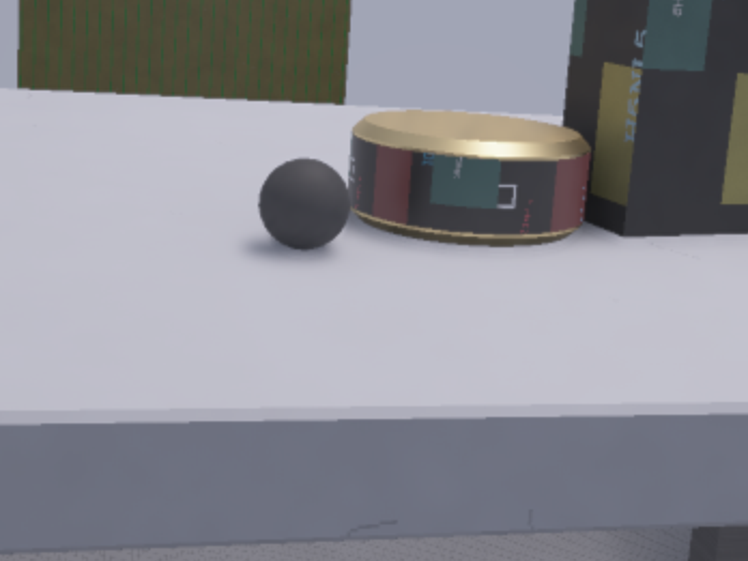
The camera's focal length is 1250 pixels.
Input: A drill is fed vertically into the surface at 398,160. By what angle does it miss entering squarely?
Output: 90 deg
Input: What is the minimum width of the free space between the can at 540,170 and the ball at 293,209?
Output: 2.3cm
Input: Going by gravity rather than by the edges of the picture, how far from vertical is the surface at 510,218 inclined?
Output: 0 deg
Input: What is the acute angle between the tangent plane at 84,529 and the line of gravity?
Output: 0 deg
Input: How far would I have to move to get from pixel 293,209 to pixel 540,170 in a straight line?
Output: 8.6cm
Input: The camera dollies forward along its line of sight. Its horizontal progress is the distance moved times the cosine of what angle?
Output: 15 deg
